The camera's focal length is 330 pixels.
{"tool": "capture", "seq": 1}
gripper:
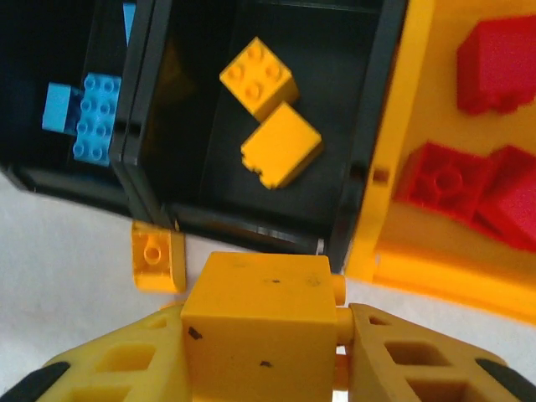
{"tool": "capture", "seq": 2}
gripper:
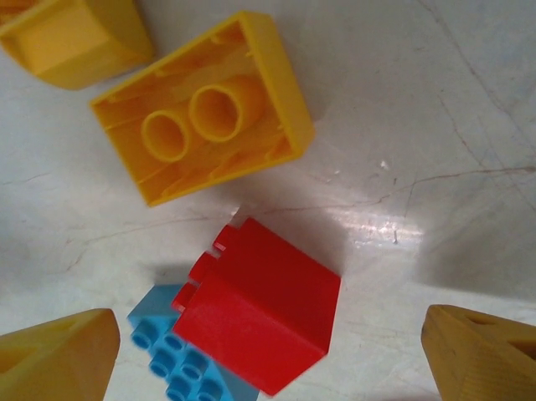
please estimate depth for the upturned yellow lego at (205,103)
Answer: About 3.1 inches.
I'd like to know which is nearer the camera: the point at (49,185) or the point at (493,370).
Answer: The point at (493,370).
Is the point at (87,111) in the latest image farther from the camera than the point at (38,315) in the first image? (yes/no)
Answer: No.
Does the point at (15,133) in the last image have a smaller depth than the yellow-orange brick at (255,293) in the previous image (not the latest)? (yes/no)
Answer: No.
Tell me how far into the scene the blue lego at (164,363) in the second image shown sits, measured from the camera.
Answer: About 5.1 inches.
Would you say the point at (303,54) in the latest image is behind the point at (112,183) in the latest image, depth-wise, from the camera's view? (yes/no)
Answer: No.
